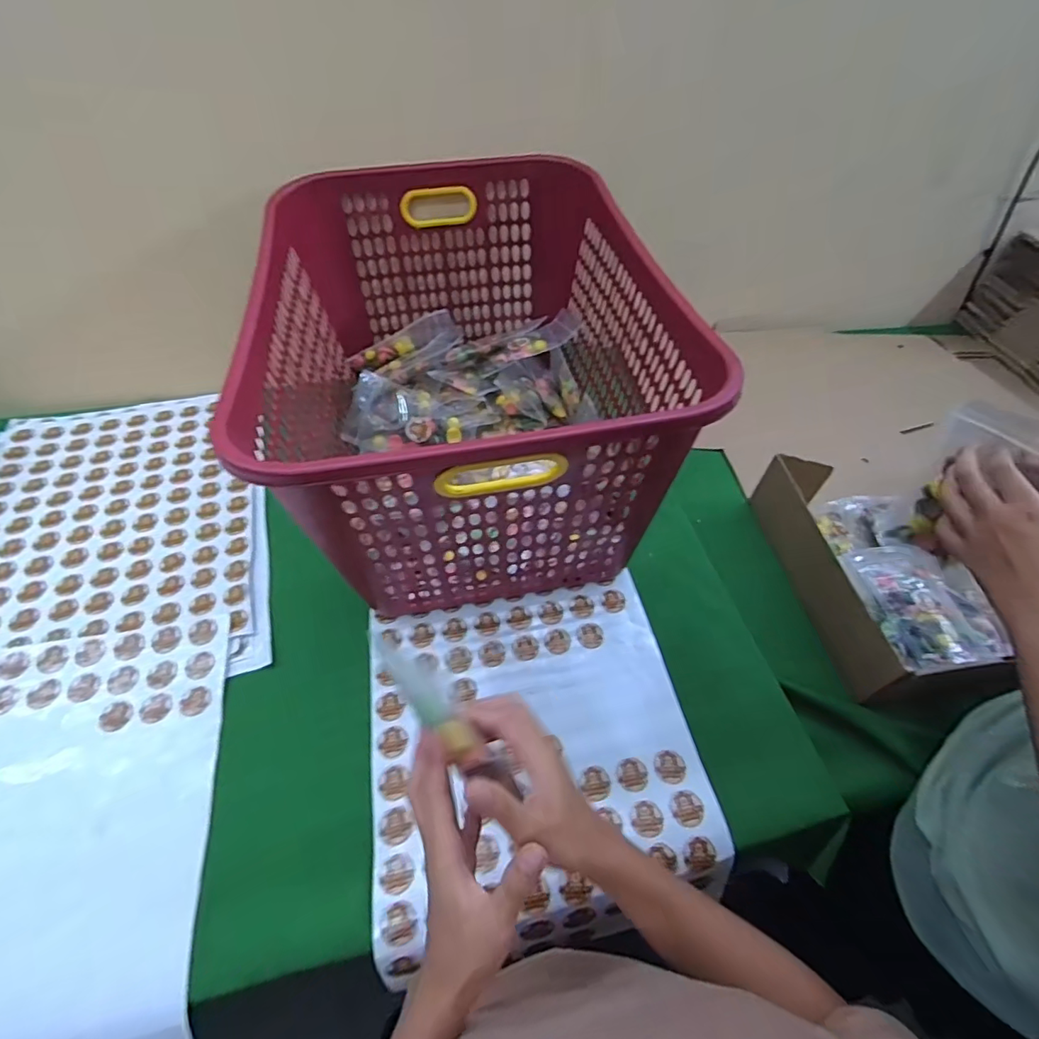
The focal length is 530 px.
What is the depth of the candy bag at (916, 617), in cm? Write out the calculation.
Edges: (841, 558), (1011, 655)
Real size ~ 23.2 cm
Size in the image = sqrt((1011 - 841)**2 + (655 - 558)**2) = 196 px
Depth = focal length * real size / size in the image = 530 * 23.2 / 196 = 62.7 cm
